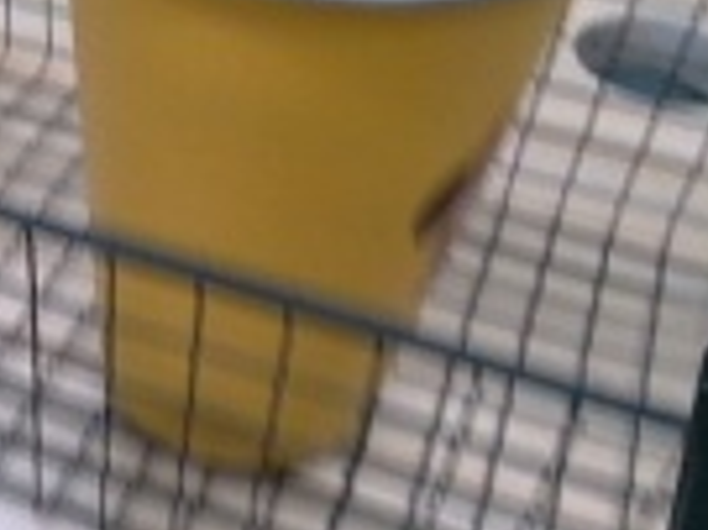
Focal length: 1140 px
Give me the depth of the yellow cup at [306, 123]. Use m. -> 0.160 m.
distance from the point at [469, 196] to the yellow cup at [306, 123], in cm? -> 4.2 cm.
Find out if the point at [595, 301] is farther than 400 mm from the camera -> No.
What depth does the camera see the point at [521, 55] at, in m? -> 0.168 m.
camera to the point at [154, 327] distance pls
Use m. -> 0.202 m.
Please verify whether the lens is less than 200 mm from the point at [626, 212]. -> No.
